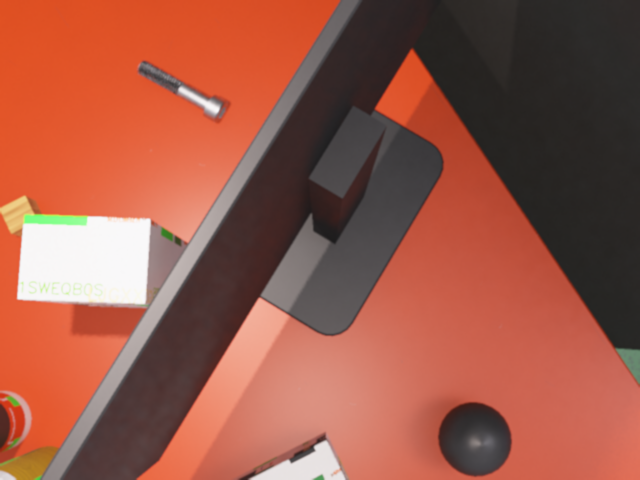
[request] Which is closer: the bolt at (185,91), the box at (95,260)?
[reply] The box
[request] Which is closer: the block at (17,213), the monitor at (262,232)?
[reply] The monitor
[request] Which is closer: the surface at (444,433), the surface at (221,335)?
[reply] The surface at (221,335)
